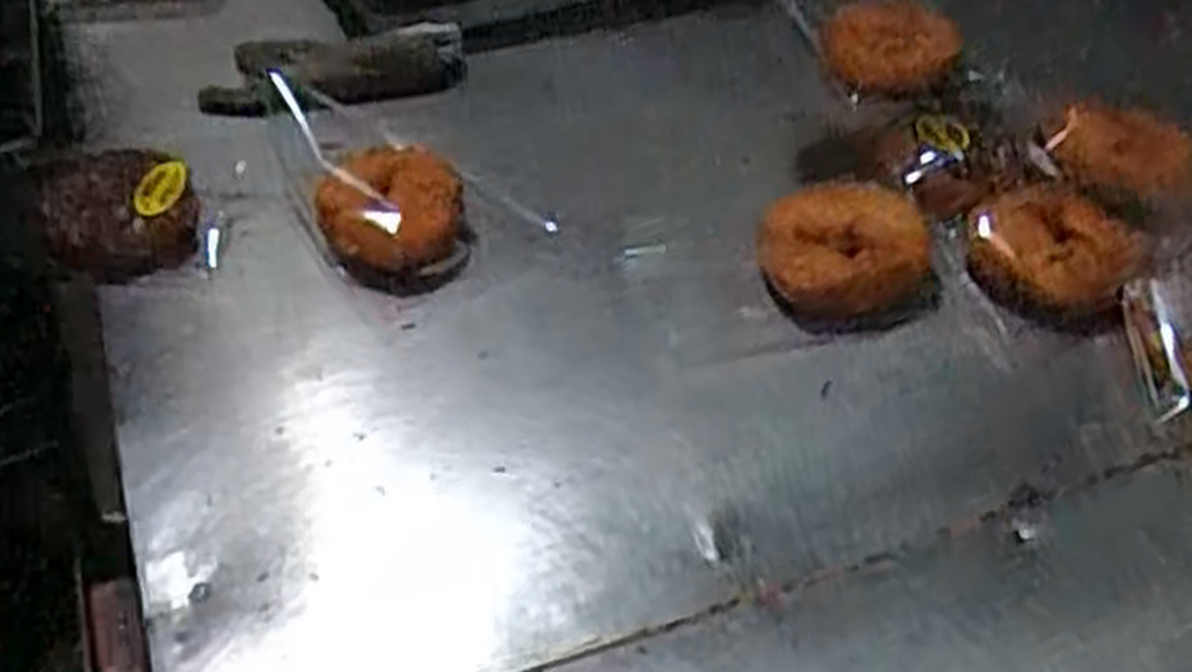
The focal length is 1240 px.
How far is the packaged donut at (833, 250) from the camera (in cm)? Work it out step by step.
Edge pixels: (756, 249), (932, 249)
Physical span ≈ 10.5 cm
Span in pixels = 932 − 756 = 176 px
Distance from the camera = focal length × physical span ÷ span in pixels = 1240 × 10.5 ÷ 176 = 74.0 cm
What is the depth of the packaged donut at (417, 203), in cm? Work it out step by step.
Edge pixels: (313, 219), (466, 219)
Physical span ≈ 9.3 cm
Span in pixels = 466 − 313 = 153 px
Distance from the camera = focal length × physical span ÷ span in pixels = 1240 × 9.3 ÷ 153 = 75.4 cm
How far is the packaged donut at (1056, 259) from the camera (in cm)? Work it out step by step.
Edge pixels: (966, 250), (1146, 250)
Physical span ≈ 10.6 cm
Span in pixels = 1146 − 966 = 180 px
Distance from the camera = focal length × physical span ÷ span in pixels = 1240 × 10.6 ÷ 180 = 73.0 cm
